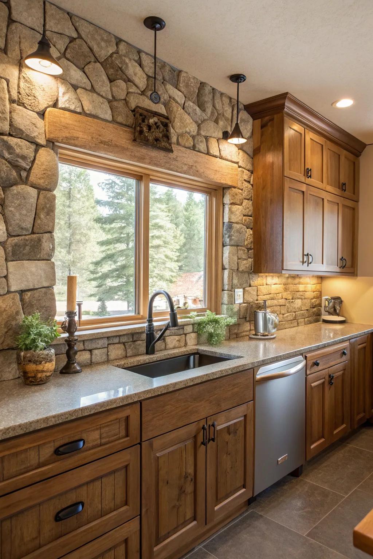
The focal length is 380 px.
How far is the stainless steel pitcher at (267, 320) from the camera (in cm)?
312.1
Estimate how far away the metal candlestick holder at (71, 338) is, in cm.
193.8
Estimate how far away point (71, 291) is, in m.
1.935
